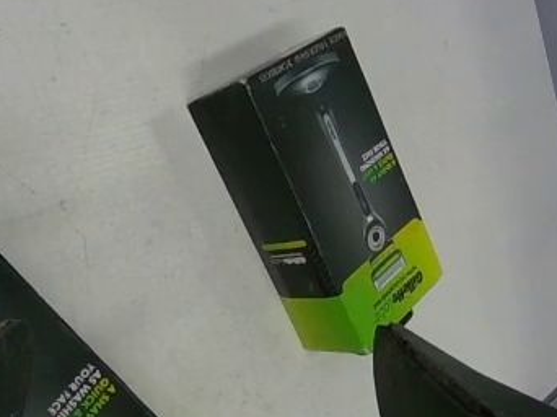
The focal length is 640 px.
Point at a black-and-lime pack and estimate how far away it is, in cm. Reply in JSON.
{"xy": [297, 139], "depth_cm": 36.5}
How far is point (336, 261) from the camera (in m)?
0.38
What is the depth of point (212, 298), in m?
0.39
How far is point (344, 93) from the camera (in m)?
0.39
